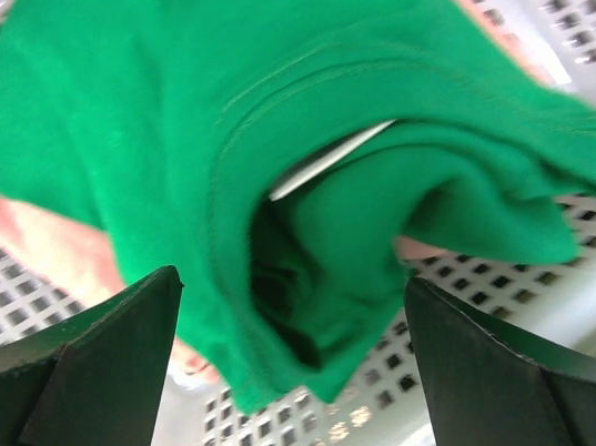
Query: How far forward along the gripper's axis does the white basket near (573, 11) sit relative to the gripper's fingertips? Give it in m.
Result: Roughly 0.131 m.
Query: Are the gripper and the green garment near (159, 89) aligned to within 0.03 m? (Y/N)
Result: N.
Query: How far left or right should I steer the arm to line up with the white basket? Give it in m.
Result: Right 0.137 m.
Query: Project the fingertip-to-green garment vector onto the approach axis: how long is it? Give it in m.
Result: Roughly 0.053 m.
